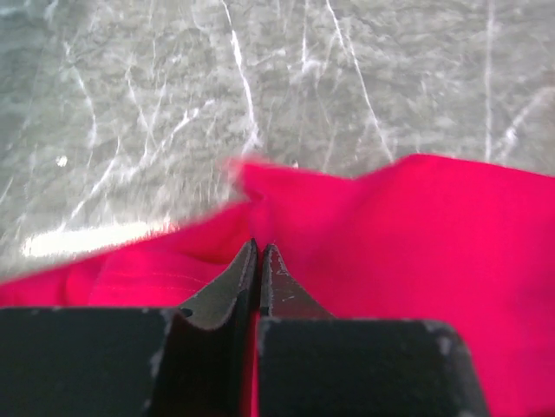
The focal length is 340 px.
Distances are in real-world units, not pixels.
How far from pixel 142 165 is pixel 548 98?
415 mm

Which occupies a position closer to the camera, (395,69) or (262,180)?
(262,180)

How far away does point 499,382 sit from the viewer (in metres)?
0.301

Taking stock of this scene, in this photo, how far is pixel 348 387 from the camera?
2.9 centimetres

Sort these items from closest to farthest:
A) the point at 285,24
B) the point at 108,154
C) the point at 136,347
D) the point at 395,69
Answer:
the point at 136,347 < the point at 108,154 < the point at 285,24 < the point at 395,69

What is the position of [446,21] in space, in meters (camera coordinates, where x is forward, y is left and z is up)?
(0.342, -0.173, 0.193)

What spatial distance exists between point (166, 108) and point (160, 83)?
0.067 feet

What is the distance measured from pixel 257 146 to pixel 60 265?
0.171 metres

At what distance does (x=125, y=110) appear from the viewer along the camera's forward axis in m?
0.261

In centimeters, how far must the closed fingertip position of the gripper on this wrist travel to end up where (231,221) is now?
11.7

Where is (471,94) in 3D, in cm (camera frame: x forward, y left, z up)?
(33.7, -19.6, 11.7)

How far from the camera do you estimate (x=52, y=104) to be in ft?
0.820

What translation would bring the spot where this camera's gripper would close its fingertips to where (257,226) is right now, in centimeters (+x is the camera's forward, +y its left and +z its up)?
(11.8, 0.8, 0.6)

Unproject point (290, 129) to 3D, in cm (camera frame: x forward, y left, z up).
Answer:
(28.9, -1.2, 6.9)

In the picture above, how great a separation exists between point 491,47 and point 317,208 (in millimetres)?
265

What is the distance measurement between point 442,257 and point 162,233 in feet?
0.799

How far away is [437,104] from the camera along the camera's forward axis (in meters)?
0.327

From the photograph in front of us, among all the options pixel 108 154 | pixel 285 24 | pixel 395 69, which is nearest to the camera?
pixel 108 154

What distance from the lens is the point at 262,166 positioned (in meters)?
0.278

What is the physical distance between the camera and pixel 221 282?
9.8 cm

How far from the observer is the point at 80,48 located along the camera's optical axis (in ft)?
0.851

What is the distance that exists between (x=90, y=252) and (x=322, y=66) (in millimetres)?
245

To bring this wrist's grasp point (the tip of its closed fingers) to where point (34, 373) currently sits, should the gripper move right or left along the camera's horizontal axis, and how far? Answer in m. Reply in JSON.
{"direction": "left", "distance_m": 0.016}

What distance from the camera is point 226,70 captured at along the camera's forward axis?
0.283m

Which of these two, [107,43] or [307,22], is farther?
[307,22]

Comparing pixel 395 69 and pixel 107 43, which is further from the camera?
pixel 395 69

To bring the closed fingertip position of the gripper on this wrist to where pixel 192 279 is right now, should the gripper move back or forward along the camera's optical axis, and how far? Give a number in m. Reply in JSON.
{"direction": "forward", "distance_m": 0.092}
